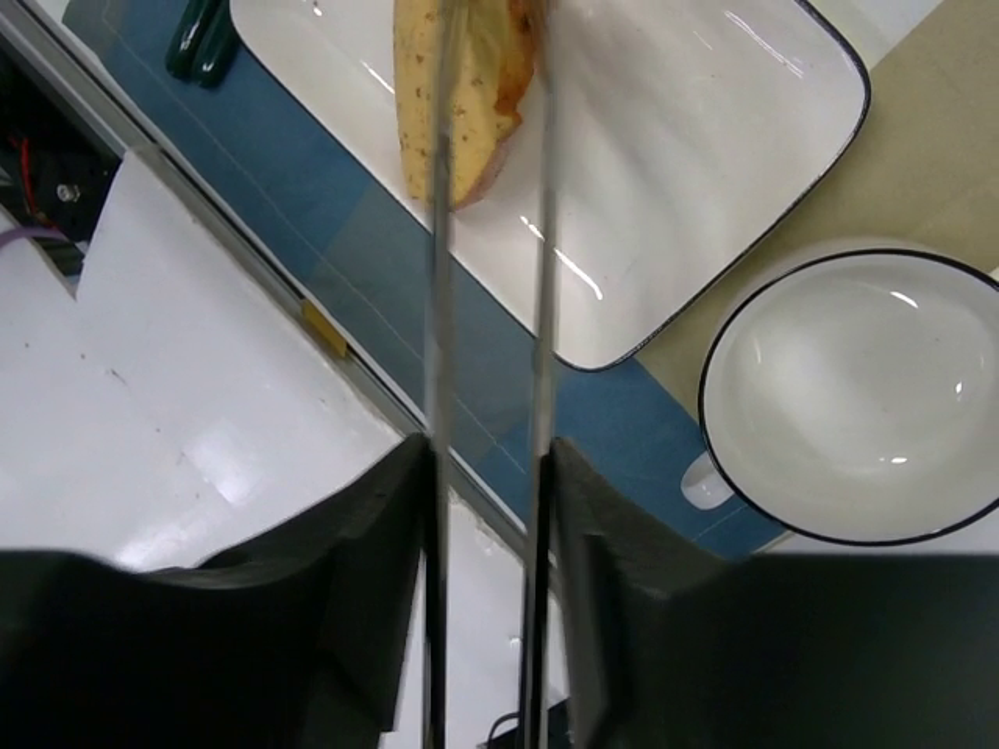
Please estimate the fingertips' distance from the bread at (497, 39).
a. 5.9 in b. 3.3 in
a

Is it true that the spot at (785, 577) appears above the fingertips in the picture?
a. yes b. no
b

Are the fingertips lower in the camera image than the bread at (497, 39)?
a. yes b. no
a

